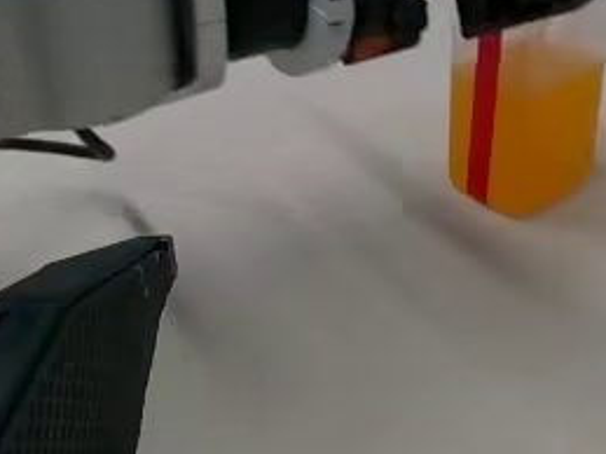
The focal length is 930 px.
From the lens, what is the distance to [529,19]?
29.5 cm

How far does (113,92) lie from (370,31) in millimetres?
92

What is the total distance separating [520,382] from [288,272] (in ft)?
0.32

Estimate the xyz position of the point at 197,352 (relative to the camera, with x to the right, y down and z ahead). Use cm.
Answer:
(-3.4, 4.2, 31.4)

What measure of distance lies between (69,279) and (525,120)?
27.6 cm

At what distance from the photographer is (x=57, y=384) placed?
0.07m

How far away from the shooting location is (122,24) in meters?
0.25

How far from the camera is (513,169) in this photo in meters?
0.35

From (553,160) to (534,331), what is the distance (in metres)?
0.08

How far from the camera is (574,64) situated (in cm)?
33.5

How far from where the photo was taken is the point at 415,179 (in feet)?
1.30

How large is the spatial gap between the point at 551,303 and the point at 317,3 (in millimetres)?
137

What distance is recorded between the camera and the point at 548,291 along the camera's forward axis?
33.1cm

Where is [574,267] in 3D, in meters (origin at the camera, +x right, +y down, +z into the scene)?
(0.103, 0.016, 0.341)

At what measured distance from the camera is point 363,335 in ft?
1.04

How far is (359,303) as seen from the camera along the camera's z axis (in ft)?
1.09

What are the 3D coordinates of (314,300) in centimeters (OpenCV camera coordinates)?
(0.5, 2.7, 33.3)

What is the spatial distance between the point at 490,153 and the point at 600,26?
64mm
